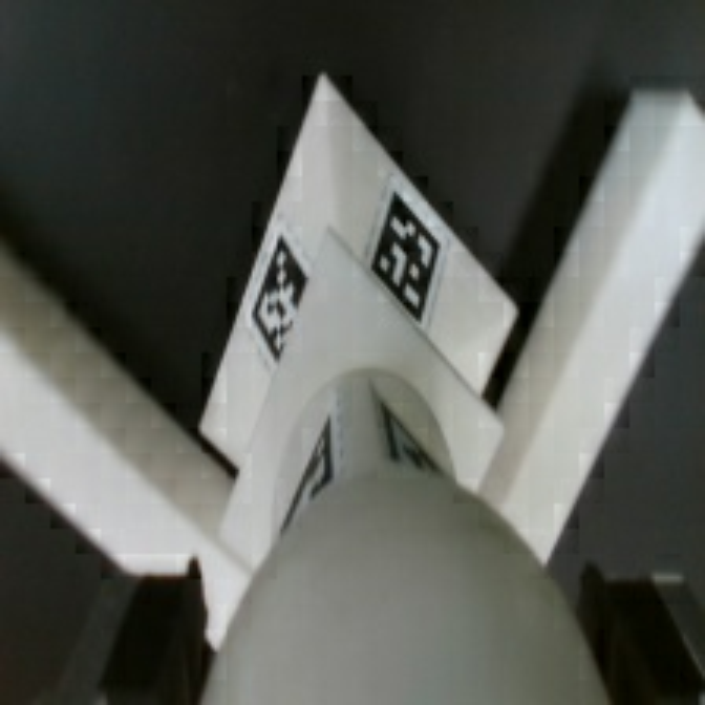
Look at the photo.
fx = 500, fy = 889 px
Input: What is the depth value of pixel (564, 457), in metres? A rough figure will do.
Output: 0.17 metres.
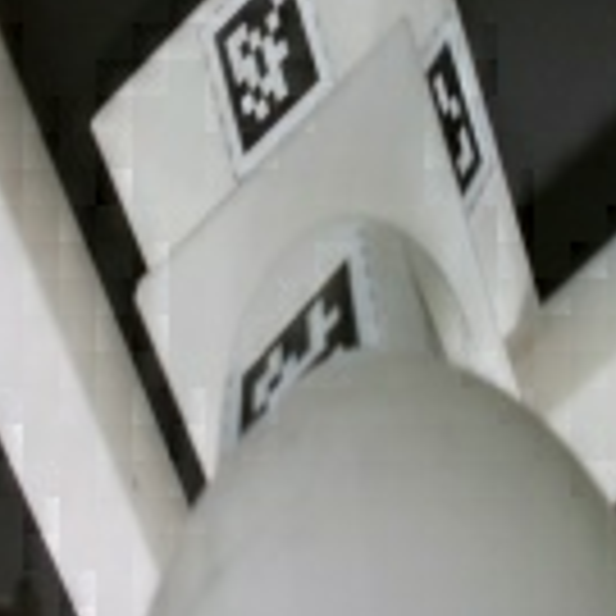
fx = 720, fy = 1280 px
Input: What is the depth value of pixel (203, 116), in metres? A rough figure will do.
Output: 0.17 metres.
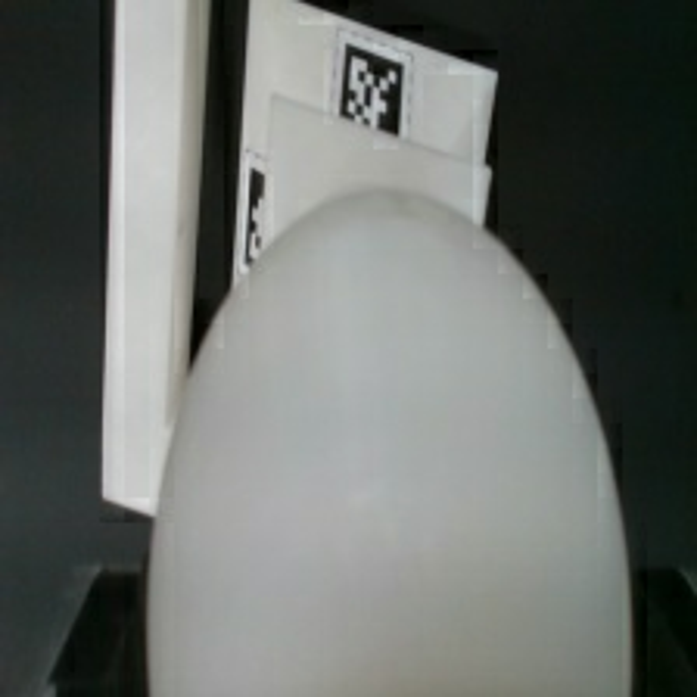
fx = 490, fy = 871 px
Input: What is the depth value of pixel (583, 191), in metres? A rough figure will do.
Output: 0.19 metres.
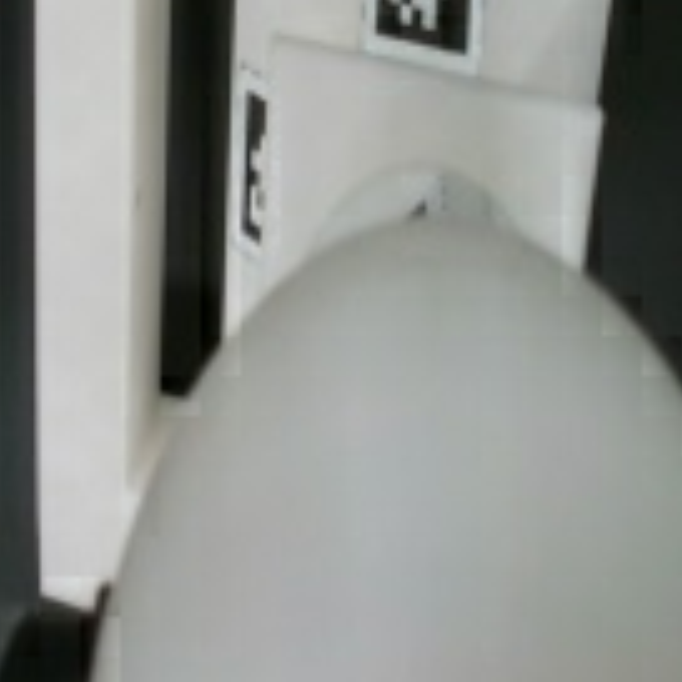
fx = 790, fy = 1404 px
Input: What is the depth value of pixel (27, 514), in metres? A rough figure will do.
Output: 0.22 metres.
